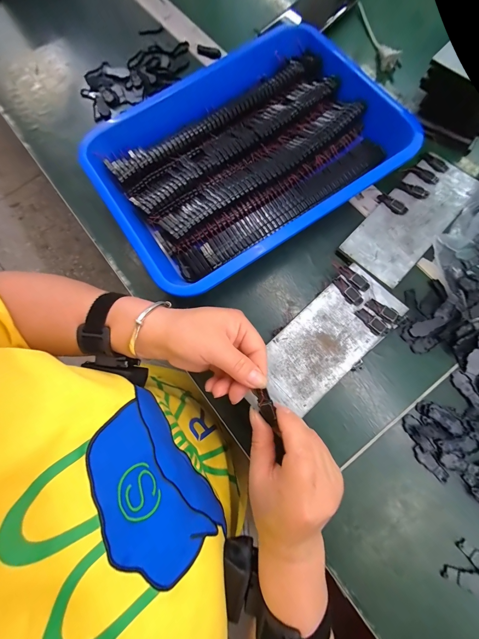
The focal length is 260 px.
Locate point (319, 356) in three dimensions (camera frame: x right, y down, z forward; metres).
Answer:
(0.087, 0.040, 0.279)

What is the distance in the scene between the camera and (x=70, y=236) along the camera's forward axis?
1237mm

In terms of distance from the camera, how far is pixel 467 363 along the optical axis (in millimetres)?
281

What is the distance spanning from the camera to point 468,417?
0.27 meters

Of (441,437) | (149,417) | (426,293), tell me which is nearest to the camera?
(149,417)

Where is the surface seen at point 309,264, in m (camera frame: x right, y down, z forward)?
(0.088, -0.069, 0.325)

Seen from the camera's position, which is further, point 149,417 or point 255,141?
point 255,141

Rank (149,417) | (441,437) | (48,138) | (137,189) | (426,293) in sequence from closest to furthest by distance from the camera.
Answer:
1. (149,417)
2. (441,437)
3. (426,293)
4. (137,189)
5. (48,138)

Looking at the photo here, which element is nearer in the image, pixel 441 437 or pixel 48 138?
pixel 441 437

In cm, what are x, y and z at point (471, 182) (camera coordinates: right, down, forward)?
(30.1, -17.8, 33.7)

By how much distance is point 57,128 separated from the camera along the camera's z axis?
0.41 m

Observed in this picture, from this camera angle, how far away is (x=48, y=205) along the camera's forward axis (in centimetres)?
128.3

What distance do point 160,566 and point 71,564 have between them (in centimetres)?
5.8

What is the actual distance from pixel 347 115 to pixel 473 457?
0.42 meters

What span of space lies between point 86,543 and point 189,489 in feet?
0.27

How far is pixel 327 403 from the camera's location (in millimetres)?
282

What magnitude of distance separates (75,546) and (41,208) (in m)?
1.61

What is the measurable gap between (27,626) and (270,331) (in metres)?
0.26

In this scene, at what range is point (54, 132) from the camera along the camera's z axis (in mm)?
404

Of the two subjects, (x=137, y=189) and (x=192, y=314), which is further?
(x=137, y=189)

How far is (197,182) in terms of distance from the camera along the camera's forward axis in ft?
1.07

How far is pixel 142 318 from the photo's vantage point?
0.776ft

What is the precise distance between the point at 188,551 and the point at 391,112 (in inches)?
20.93
